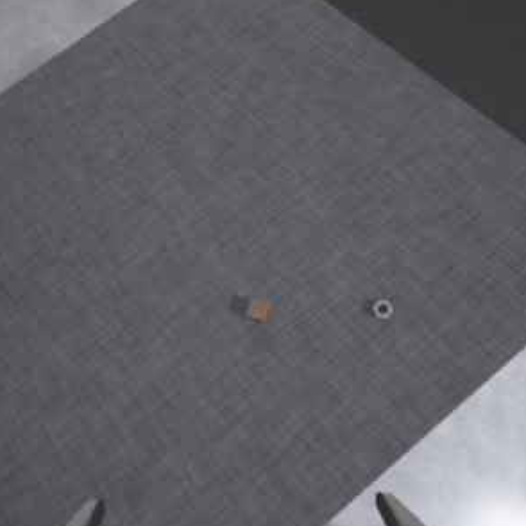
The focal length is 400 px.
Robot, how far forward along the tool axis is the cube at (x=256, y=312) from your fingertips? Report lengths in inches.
10.1 inches more.

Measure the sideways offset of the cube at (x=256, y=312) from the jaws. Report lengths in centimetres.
Probably 2.4 centimetres to the right.

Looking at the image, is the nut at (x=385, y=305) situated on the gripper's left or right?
My answer: right.

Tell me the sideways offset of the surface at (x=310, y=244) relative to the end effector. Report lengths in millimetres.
82 millimetres to the right, approximately.

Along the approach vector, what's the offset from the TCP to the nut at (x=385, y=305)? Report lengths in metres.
Estimated 0.256 metres.

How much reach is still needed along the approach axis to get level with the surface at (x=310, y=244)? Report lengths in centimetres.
30.5 centimetres more.

